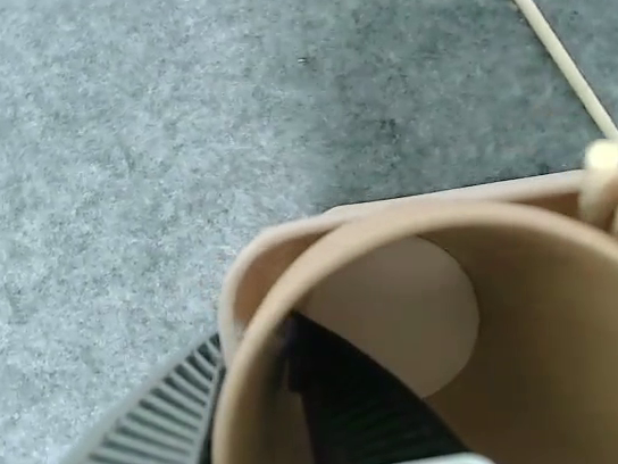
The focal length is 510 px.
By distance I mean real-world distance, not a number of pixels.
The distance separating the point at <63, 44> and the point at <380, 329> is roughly 192 mm.
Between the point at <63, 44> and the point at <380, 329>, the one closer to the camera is the point at <380, 329>.
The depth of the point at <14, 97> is 246 mm.
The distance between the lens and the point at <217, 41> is 236 mm.
